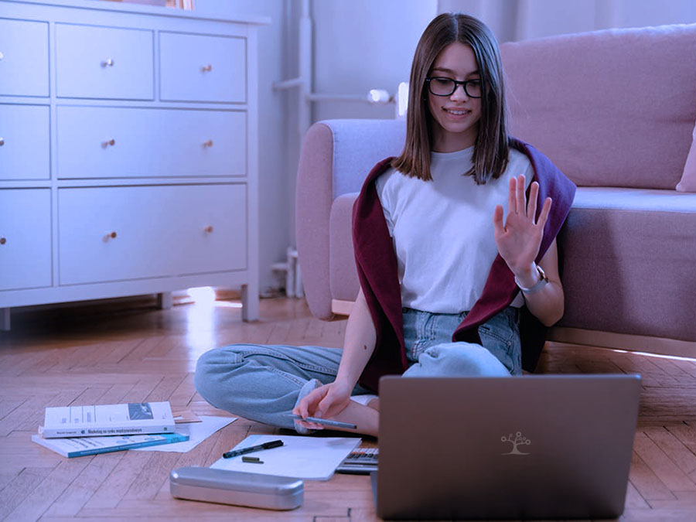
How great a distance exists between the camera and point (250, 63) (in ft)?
10.0

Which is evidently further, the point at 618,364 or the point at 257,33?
the point at 257,33

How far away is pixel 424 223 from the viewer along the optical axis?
5.74 ft

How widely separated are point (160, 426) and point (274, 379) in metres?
0.21

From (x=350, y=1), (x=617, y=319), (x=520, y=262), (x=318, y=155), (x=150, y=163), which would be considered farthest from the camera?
(x=350, y=1)

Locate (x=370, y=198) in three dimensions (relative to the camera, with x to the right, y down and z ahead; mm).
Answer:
(41, -112, 1844)

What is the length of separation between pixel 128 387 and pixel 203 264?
2.73 feet

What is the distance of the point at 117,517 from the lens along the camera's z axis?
54.7 inches

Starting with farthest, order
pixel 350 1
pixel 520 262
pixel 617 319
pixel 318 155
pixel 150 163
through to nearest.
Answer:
pixel 350 1
pixel 150 163
pixel 318 155
pixel 617 319
pixel 520 262

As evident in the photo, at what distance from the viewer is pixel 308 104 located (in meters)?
3.63

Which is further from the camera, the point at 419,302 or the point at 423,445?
the point at 419,302

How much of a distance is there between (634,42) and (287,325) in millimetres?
1254

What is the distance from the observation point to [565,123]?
2.54 m

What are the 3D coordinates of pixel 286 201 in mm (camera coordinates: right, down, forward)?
(-223, -216, 3741)

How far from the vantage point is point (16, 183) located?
262 centimetres

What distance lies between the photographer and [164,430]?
1781 millimetres

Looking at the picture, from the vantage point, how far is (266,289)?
12.2ft

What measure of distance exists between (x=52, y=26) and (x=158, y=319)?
0.96m

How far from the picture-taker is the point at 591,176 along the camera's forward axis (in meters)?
2.49

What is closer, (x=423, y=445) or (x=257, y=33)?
(x=423, y=445)

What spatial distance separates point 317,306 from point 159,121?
84cm

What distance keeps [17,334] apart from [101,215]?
438 millimetres

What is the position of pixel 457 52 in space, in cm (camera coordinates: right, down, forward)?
(18, -34, 168)
